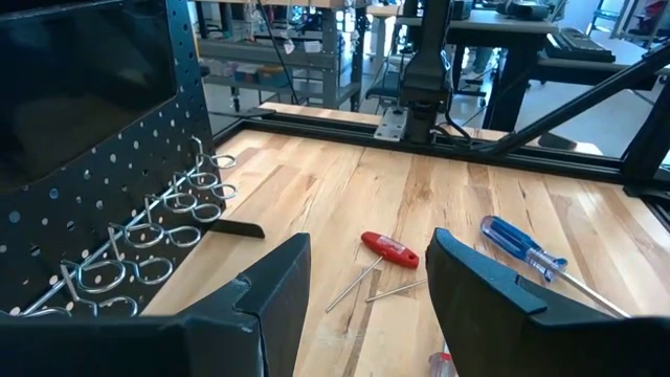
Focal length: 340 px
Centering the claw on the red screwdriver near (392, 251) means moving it 5 cm right and 15 cm down.
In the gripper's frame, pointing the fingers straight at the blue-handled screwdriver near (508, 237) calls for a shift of 20 cm right and 14 cm down.
